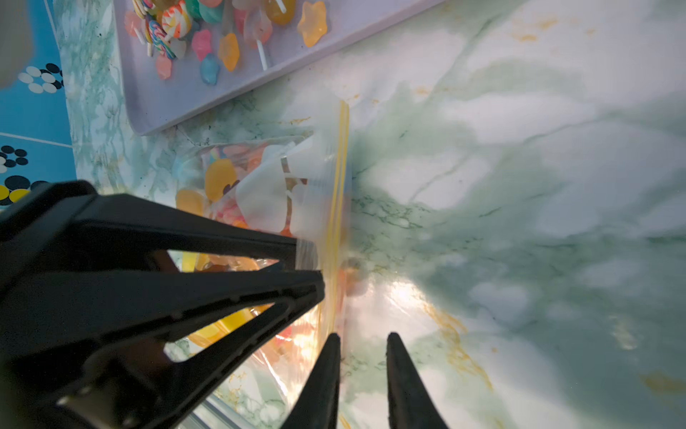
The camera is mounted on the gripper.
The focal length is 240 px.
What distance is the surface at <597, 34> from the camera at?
approx. 83 millimeters
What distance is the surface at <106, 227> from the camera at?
approx. 84 millimeters
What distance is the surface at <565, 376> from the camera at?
approx. 94 millimeters
